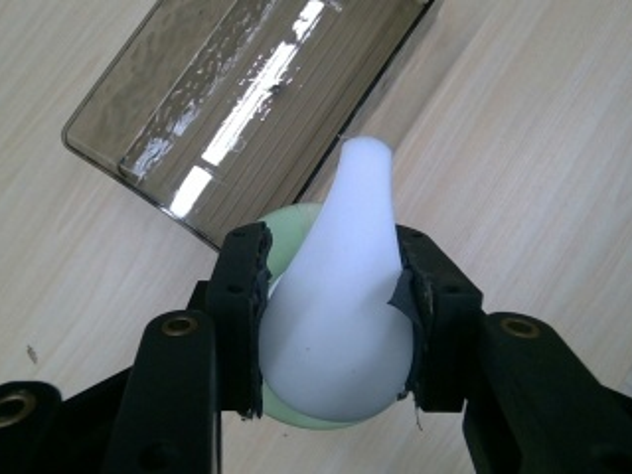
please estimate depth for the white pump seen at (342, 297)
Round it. The depth is 9cm.
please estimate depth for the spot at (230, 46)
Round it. The depth is 35cm.
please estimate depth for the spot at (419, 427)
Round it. The depth is 32cm.
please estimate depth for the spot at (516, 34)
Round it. The depth is 36cm.
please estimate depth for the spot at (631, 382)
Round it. The depth is 34cm.
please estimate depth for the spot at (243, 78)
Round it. The depth is 35cm.
